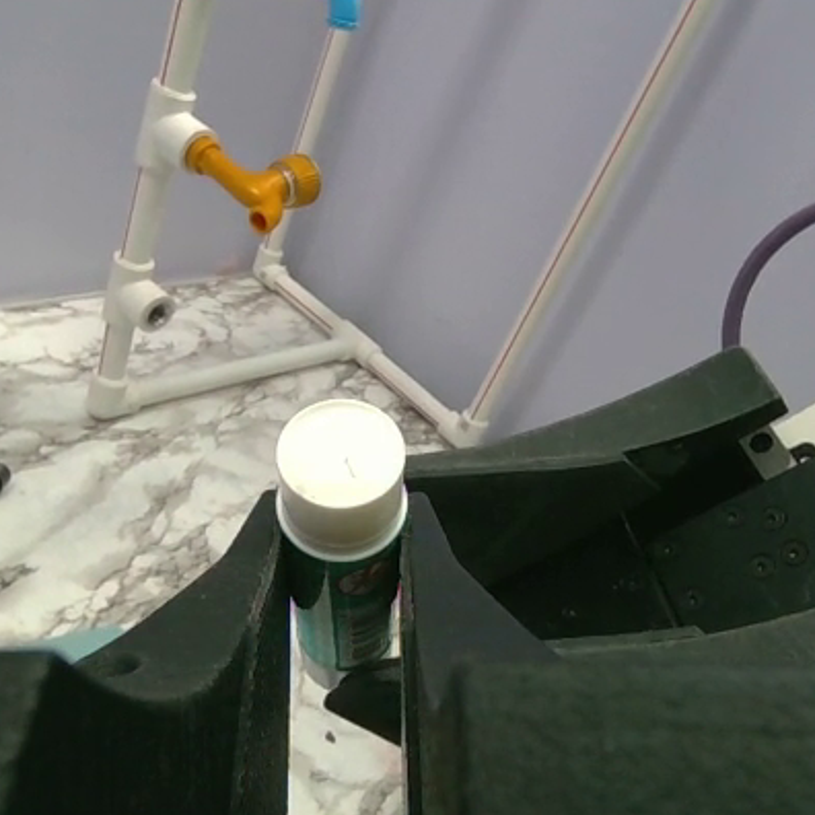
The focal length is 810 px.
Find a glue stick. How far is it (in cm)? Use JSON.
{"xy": [342, 499], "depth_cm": 10.6}
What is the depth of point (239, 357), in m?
0.947
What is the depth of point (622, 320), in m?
0.903
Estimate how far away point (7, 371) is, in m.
0.772
